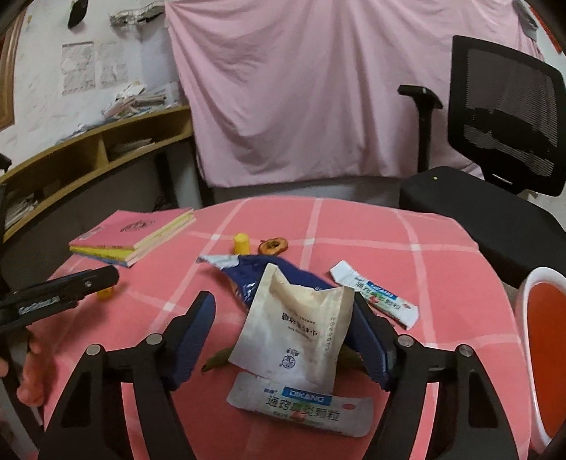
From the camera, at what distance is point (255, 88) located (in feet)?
2.708

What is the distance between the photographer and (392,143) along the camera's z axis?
77.2cm

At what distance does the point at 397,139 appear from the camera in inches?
29.99

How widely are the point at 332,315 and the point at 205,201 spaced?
3.921ft

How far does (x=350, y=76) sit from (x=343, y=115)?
0.172 metres

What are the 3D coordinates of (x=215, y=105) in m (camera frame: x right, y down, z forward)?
(-0.299, -0.562, 0.874)

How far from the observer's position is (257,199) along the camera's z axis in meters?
0.324

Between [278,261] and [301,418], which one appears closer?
[301,418]

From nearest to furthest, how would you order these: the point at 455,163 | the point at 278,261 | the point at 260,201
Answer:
the point at 278,261
the point at 260,201
the point at 455,163

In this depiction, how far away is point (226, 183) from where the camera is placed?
41.74 inches

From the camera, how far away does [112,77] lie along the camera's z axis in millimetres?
696

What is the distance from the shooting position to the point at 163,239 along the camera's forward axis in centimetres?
26.0

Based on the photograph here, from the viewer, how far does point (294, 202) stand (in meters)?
0.301

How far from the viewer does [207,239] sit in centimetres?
25.1

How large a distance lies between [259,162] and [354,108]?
1.581 feet

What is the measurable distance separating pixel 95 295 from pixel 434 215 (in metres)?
0.449

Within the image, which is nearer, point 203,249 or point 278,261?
point 278,261

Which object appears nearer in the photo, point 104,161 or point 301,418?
point 301,418

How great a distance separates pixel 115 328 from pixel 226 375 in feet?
0.373

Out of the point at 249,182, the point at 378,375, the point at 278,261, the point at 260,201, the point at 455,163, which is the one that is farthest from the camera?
the point at 249,182

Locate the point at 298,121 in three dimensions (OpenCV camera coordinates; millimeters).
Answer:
(67, -450, 867)

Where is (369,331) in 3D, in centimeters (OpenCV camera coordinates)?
(3.4, 3.9, 7.8)

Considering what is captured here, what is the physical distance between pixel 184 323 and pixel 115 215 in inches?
16.19
